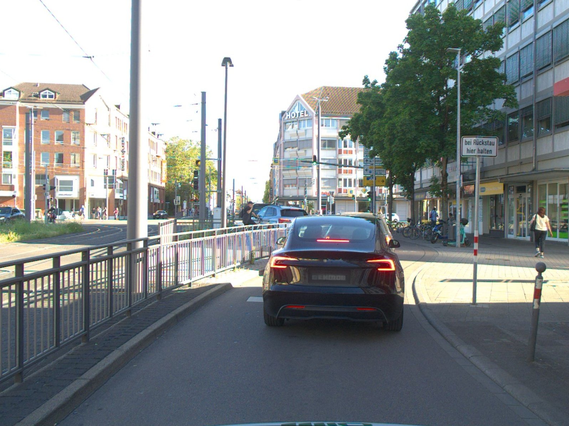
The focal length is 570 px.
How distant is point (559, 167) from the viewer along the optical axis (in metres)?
27.0

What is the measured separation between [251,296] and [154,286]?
2142 millimetres

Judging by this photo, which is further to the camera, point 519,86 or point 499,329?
point 519,86

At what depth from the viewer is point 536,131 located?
95.2 ft

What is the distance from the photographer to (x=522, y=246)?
25.3 meters

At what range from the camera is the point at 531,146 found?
97.1 feet

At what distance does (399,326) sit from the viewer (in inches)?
291

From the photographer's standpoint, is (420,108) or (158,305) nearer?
(158,305)

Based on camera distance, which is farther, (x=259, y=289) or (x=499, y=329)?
(x=259, y=289)

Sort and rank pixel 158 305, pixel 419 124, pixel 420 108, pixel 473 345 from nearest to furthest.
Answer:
pixel 473 345 → pixel 158 305 → pixel 420 108 → pixel 419 124

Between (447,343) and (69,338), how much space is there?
4213mm

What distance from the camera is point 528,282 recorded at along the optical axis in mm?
12429

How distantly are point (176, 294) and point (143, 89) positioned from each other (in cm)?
332

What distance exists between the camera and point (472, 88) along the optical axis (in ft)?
94.9

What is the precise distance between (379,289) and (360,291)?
37cm

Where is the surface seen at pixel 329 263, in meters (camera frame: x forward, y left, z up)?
(6.83, -0.53, -0.58)

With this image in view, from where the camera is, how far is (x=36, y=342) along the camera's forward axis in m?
4.88

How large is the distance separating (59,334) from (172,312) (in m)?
1.76

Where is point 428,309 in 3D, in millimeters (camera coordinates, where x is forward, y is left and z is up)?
(8973, -2261, -1441)

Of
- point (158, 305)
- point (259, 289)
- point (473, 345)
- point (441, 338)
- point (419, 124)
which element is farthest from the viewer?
point (419, 124)

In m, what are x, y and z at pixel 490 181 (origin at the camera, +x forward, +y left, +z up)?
(31.37, -11.32, 1.67)

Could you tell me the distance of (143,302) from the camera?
26.0 feet

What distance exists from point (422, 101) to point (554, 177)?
23.8 ft
